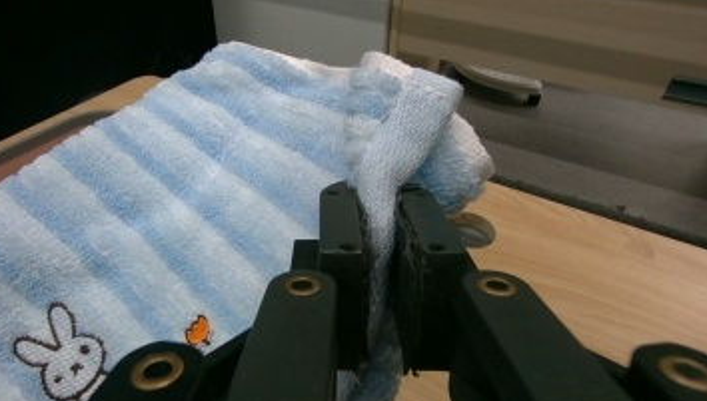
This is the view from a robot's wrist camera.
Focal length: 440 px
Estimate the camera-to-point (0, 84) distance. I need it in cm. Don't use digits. One hundred twenty-six centimetres.
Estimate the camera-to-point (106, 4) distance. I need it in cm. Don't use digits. One hundred thirty-seven centimetres.
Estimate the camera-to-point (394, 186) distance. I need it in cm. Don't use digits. Eleven centimetres.
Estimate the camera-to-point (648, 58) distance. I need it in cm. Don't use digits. One hundred fifteen centimetres.
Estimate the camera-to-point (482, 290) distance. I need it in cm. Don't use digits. Seven centimetres.
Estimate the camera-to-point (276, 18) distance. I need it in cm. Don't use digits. One hundred fifty-five centimetres.
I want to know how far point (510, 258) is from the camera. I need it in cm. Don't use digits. Forty centimetres.
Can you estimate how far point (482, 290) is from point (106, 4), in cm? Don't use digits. One hundred sixty-eight centimetres.
